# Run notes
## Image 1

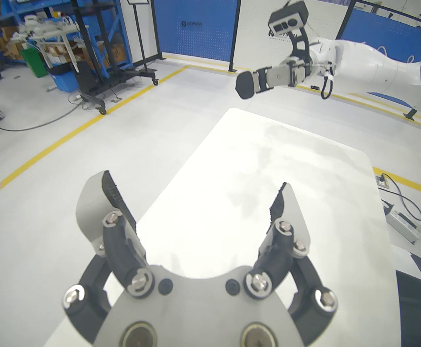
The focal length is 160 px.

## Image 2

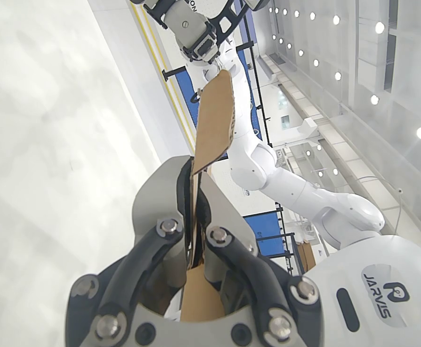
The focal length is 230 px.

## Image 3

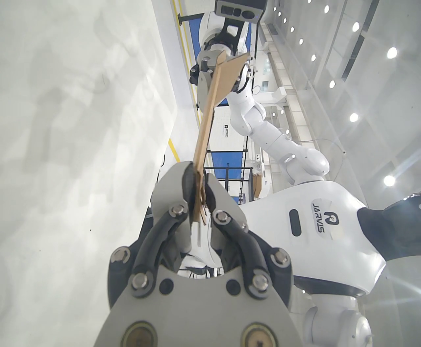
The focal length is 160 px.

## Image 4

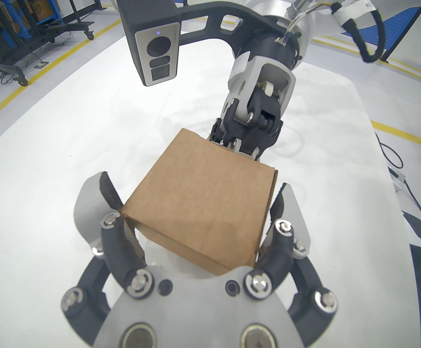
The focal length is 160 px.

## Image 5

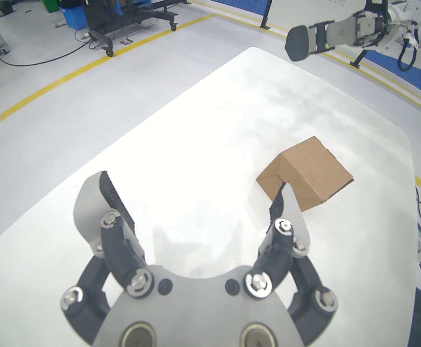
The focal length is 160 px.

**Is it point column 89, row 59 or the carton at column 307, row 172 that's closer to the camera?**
carton at column 307, row 172

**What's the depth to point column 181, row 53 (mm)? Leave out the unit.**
1675

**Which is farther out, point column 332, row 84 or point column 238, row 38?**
point column 238, row 38

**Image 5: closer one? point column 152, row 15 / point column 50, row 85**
point column 50, row 85

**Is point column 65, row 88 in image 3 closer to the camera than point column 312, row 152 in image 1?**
Yes.

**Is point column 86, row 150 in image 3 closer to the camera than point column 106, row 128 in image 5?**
Yes.

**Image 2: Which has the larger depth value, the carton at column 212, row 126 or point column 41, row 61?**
point column 41, row 61

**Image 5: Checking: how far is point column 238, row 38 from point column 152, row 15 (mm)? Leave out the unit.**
1137

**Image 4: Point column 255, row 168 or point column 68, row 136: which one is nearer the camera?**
point column 255, row 168

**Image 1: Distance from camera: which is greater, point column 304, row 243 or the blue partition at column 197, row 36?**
blue partition at column 197, row 36

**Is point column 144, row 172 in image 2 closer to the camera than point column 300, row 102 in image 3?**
Yes.

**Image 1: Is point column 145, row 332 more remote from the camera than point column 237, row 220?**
No.

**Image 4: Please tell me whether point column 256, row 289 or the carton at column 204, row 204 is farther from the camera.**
carton at column 204, row 204

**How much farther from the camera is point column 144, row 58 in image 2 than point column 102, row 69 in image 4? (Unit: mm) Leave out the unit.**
2185

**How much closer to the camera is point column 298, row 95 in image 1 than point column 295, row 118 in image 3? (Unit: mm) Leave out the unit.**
2822

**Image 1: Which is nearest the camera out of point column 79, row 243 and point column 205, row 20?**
point column 79, row 243

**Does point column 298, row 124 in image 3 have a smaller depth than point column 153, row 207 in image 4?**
No.

